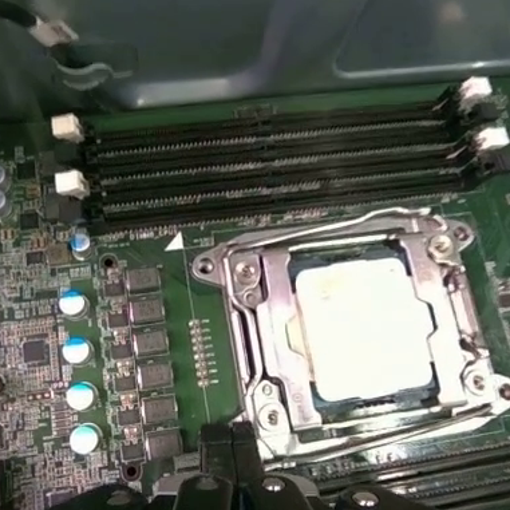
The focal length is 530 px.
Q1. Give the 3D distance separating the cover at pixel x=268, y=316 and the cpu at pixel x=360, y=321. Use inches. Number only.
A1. 1.2

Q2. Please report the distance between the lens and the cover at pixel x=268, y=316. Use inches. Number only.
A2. 6.8

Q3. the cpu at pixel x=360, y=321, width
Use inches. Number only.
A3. 1.9

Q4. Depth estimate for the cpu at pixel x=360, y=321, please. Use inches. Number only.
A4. 6.8

